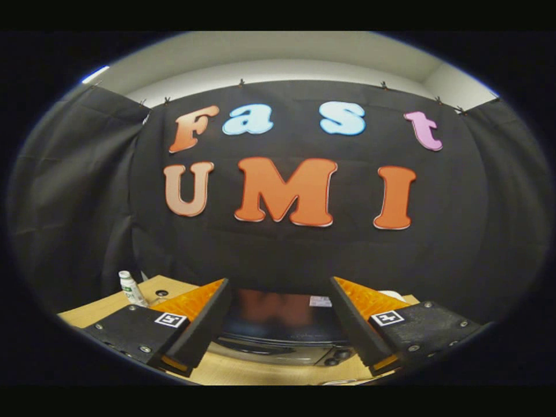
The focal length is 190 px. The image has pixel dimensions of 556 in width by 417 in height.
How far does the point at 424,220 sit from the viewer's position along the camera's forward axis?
0.61 metres

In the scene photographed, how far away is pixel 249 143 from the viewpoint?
747mm

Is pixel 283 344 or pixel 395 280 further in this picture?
pixel 395 280

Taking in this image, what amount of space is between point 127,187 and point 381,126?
1430mm

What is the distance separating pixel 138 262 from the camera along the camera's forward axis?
3.131 ft

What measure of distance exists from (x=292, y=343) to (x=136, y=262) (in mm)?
1203

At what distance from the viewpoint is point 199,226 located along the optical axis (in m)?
0.81

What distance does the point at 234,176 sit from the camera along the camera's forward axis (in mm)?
767

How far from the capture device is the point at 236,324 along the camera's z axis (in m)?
0.31

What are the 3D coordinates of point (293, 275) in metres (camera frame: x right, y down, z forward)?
(0.062, 0.315, 0.726)

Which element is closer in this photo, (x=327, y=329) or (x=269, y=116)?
(x=327, y=329)

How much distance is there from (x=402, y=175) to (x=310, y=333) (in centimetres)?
69.4

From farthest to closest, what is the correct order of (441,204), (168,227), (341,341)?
(168,227) → (441,204) → (341,341)

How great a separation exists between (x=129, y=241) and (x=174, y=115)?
0.93 meters

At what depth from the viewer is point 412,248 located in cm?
62.0

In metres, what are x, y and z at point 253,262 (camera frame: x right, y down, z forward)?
(-0.101, 0.256, 0.759)

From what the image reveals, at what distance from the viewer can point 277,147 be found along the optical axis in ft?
2.38
